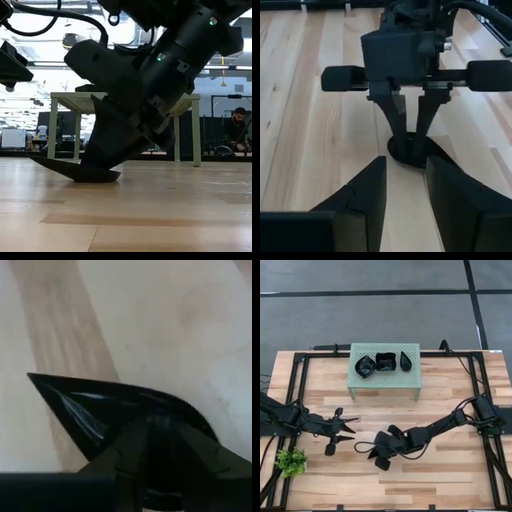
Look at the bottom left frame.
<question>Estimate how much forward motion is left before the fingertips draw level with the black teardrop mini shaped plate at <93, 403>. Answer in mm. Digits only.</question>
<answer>12</answer>
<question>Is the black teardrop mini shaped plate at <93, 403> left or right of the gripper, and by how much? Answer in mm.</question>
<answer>34 left</answer>
